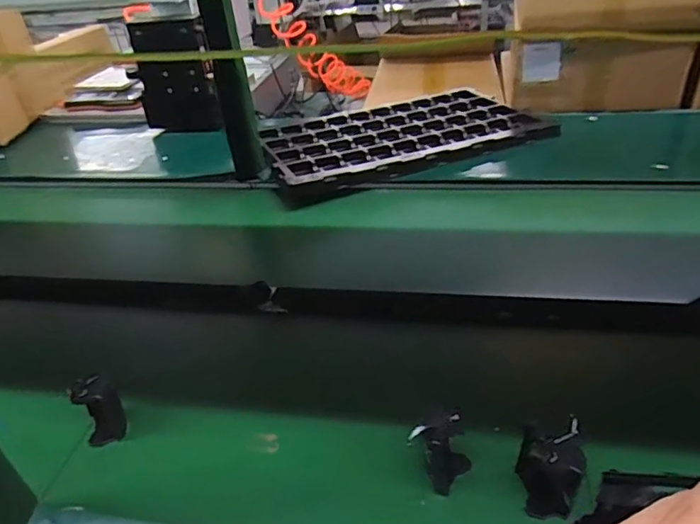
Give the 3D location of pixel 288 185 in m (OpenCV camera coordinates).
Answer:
(-0.108, -0.133, 0.946)

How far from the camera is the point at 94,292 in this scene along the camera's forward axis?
0.79 metres

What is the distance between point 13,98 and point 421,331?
3.978 ft

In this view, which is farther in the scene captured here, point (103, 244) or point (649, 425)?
point (103, 244)

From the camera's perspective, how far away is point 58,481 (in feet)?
1.68

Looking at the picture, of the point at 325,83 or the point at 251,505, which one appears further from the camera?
the point at 325,83

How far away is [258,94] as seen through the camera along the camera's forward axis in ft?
5.31

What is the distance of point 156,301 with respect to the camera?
0.80m

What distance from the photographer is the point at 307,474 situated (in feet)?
1.69

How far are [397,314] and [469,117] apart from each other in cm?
64.9

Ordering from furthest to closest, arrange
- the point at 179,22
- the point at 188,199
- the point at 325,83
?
the point at 325,83 > the point at 179,22 > the point at 188,199

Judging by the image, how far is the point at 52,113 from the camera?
4.693ft

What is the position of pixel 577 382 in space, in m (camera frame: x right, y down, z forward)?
(0.231, 0.123, 0.552)

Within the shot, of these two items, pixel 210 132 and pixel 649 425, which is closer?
pixel 649 425

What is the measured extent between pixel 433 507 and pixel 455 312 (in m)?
0.27

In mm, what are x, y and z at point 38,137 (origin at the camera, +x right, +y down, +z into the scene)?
(-785, -315, 1369)

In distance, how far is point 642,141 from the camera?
4.154ft

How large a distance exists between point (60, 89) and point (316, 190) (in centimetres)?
118.0

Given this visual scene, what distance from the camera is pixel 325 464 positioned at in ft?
1.71

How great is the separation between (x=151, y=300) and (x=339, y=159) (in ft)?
1.42

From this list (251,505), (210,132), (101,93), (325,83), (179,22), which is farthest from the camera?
(325,83)

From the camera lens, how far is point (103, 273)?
1262 millimetres

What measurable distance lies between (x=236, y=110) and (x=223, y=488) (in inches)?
25.58
